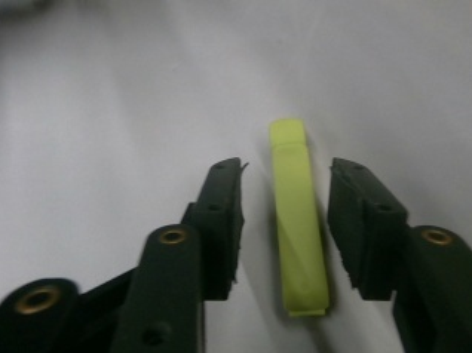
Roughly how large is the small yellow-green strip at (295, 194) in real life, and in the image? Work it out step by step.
Physical span ≈ 6.9 cm
Opposite edges: (289, 119), (307, 314)
Span in the image = √((307 - 289)² + (314 - 119)²) = 196 px
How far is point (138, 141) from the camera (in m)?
0.14
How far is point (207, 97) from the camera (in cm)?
14.6
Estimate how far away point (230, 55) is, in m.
0.16
